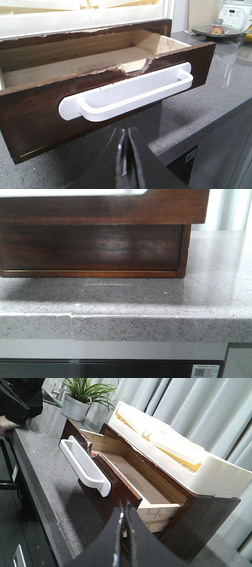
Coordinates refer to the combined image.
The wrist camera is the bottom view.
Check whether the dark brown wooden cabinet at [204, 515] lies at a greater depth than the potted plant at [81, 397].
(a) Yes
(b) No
b
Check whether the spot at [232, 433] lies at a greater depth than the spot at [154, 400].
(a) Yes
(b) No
b
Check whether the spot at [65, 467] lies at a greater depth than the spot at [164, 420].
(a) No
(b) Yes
a
